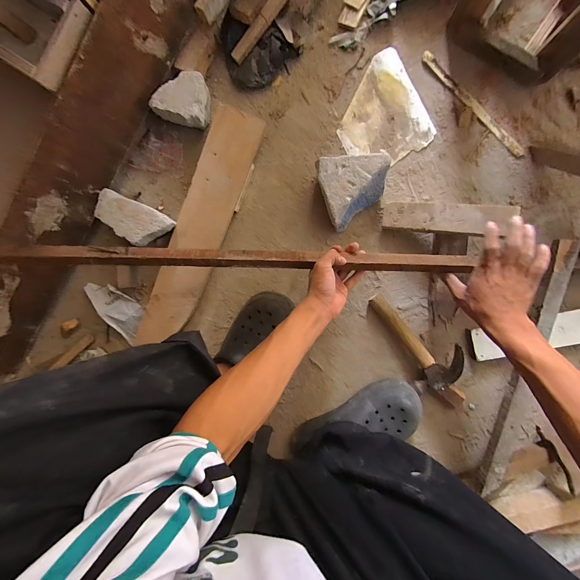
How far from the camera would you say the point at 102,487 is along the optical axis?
21.5 cm

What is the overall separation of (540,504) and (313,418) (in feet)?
1.466

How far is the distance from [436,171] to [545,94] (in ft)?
0.773

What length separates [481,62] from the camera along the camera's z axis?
0.488 metres

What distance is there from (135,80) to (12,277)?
472mm

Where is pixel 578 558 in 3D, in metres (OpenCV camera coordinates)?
(0.578, 0.539, 0.520)

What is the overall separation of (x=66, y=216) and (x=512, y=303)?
82.5 centimetres

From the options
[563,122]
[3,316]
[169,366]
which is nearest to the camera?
[169,366]

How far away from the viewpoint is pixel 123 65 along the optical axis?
482 mm

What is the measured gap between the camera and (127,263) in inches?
17.51

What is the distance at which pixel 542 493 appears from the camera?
52.0 centimetres

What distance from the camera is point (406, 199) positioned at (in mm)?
528

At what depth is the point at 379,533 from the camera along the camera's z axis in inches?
10.70

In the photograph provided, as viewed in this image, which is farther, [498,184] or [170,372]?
[498,184]

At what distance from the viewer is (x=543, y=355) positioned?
1.107ft

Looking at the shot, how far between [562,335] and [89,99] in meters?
1.005

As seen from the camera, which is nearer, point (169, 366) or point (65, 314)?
point (169, 366)

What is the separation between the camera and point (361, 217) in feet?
1.754

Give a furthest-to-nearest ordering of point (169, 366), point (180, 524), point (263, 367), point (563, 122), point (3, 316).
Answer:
point (3, 316), point (563, 122), point (169, 366), point (263, 367), point (180, 524)

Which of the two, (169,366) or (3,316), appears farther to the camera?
(3,316)

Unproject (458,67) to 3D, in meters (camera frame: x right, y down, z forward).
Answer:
(0.331, -0.436, 0.507)

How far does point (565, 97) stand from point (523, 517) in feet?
2.614

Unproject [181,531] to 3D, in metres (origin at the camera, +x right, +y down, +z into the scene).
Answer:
(-0.078, 0.174, 0.187)
